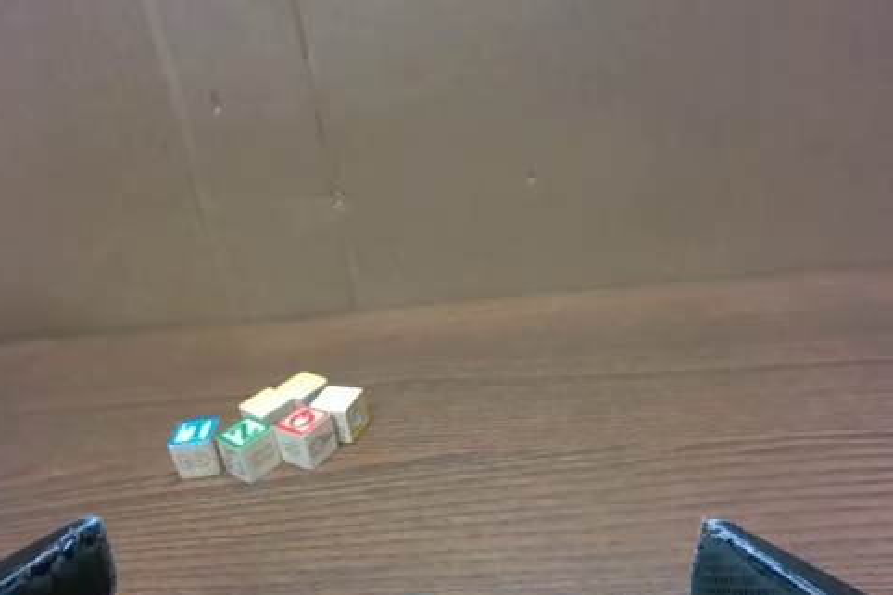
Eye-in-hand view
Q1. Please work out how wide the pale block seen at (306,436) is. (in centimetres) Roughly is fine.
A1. about 4 cm

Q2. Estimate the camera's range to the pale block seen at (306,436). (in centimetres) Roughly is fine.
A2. about 41 cm

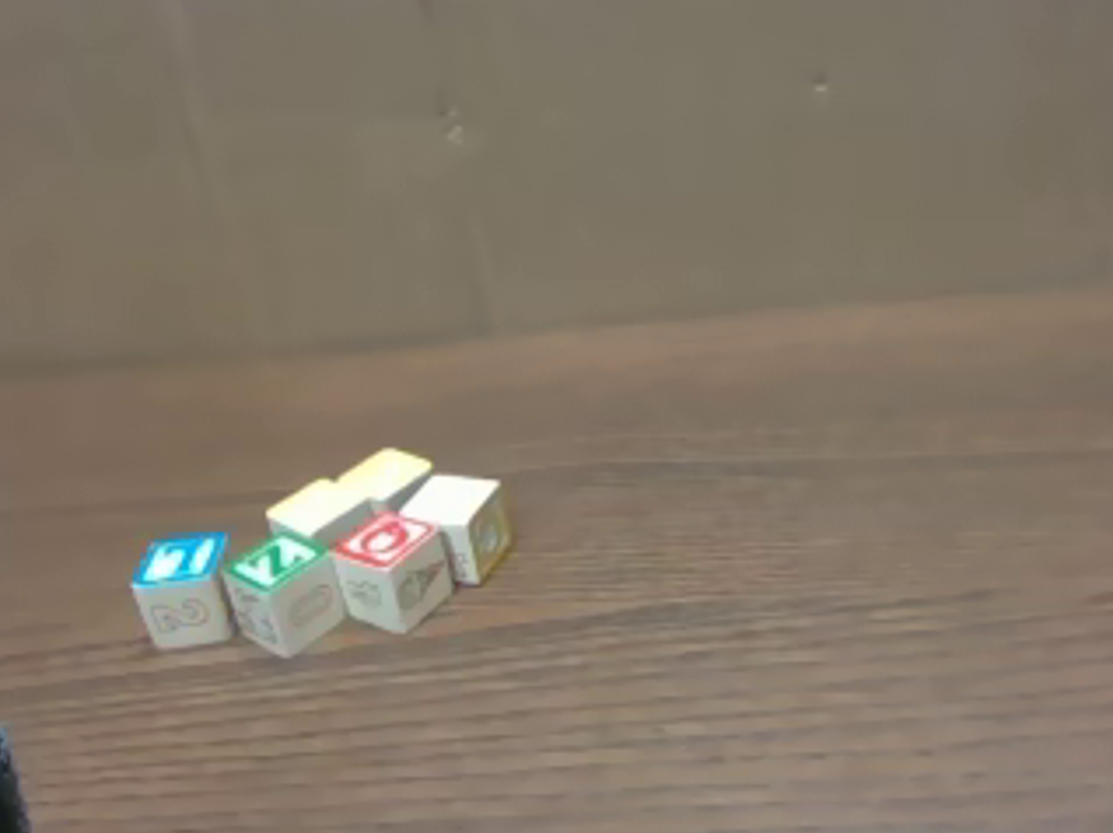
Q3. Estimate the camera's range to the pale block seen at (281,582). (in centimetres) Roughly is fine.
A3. about 41 cm

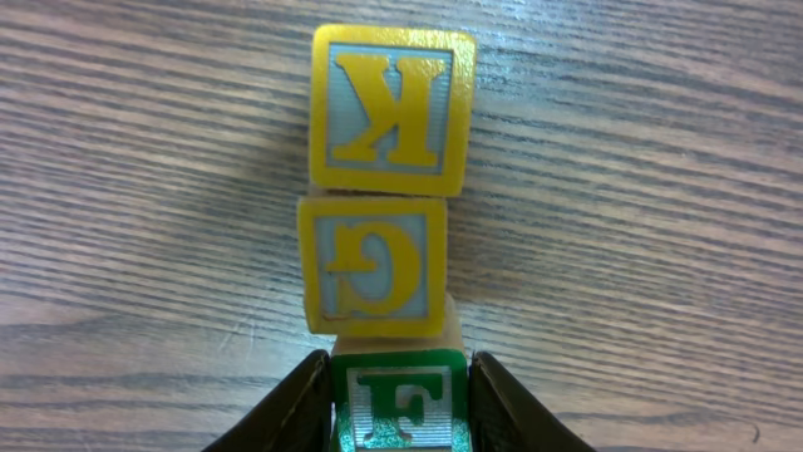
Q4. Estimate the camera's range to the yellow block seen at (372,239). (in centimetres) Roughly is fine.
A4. about 8 cm

